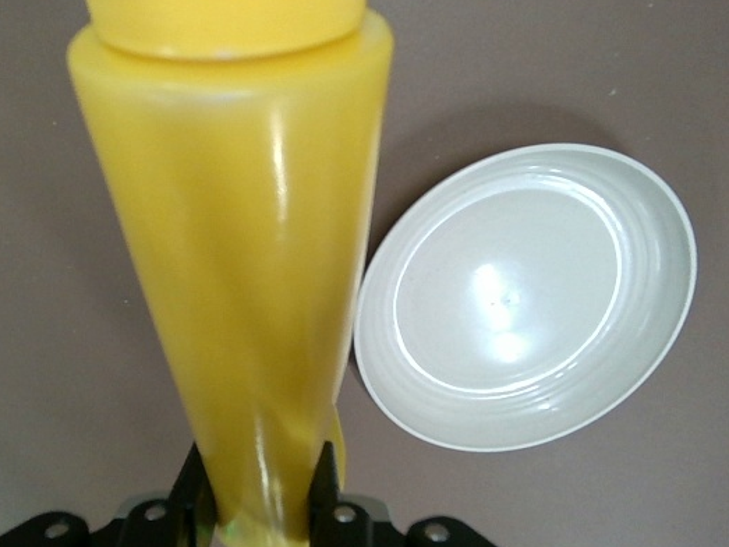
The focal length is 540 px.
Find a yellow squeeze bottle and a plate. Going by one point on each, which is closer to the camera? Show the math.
Yellow squeeze bottle: pixel (229, 64), depth ≈ 6.6 cm
Plate: pixel (526, 295), depth ≈ 32.5 cm
Depths: 6.6 < 32.5
Answer: yellow squeeze bottle
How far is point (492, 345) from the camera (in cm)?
33.9
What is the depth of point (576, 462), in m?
0.40
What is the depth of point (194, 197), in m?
0.07
